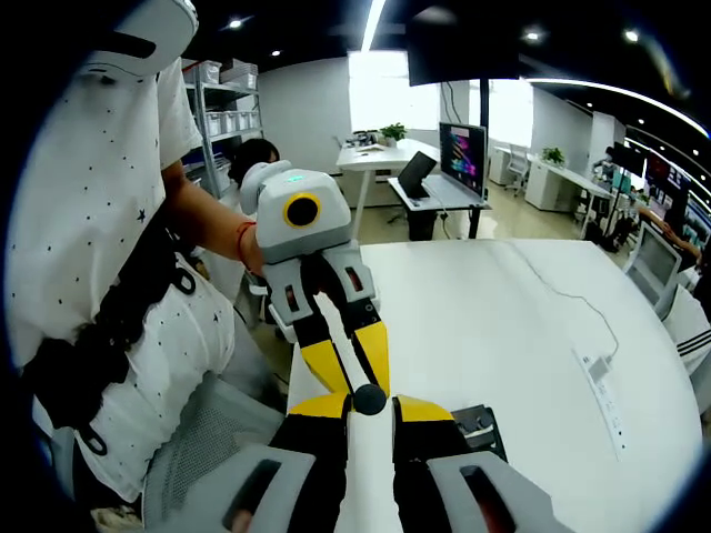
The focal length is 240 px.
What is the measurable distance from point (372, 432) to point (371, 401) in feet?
0.775

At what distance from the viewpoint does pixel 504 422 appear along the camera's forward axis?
0.275 metres

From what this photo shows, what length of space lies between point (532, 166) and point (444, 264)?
11.825 feet

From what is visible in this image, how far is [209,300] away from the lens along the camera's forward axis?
245 millimetres

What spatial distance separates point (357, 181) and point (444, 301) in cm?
242.8

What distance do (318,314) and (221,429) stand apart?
0.242m

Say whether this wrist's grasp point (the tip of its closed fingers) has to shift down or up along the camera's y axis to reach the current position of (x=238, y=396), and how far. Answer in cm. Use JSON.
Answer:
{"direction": "down", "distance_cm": 9.5}

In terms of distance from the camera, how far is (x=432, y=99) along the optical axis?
10.502 feet

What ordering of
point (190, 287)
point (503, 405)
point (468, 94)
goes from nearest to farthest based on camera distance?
1. point (190, 287)
2. point (503, 405)
3. point (468, 94)

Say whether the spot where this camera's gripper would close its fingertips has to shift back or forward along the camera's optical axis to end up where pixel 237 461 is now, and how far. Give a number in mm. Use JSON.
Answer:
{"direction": "back", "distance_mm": 82}

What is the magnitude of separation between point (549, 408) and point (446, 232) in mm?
2068

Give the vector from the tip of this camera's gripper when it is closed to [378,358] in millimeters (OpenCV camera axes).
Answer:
(4, -14, 17)

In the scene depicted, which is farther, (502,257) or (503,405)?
(502,257)

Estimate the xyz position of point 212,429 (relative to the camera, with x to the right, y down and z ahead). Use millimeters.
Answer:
(-196, 188, 210)

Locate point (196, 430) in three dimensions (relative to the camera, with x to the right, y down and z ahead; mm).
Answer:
(-208, 181, 188)

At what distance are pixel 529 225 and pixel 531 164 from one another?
124.3 cm

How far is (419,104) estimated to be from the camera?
129.00 inches

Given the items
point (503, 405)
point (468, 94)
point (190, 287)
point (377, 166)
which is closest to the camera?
point (190, 287)

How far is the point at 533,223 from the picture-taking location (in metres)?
2.499

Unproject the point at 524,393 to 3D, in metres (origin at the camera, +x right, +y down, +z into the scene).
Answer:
(0.273, 0.192, 0.306)

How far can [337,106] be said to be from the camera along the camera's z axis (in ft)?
10.596

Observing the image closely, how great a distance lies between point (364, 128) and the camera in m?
3.533

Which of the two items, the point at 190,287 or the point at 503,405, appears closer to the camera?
the point at 190,287

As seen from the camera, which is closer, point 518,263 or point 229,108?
point 518,263

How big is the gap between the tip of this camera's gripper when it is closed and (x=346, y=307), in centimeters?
6.3

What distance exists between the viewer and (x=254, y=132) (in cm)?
212.5

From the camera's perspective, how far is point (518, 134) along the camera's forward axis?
3.272 m
